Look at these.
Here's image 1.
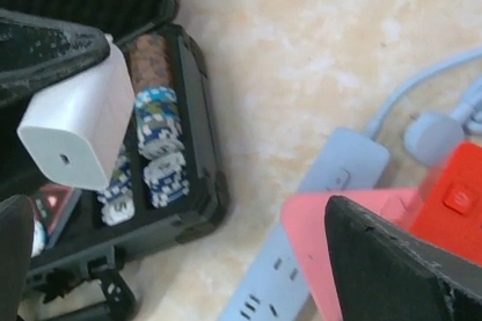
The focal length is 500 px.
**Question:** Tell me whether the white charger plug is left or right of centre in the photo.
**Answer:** left

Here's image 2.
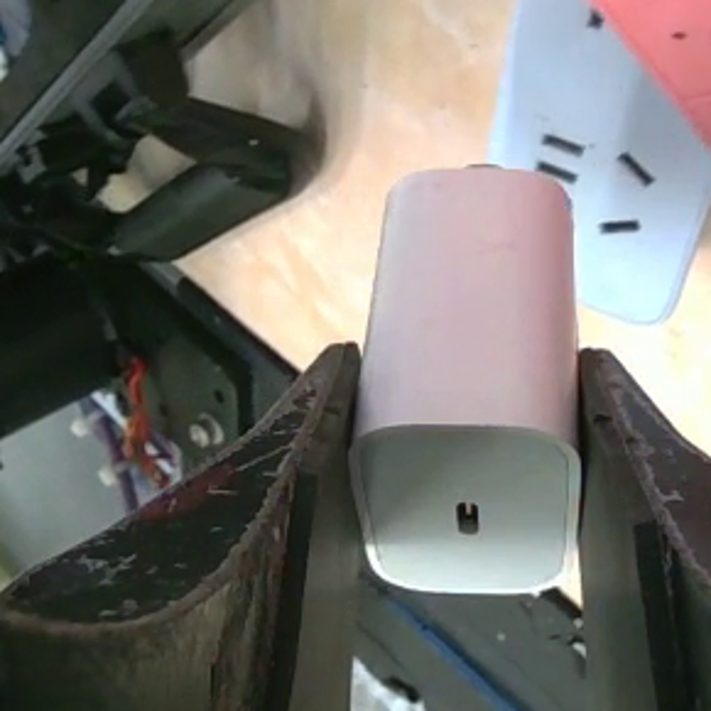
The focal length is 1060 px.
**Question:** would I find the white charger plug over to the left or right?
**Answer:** right

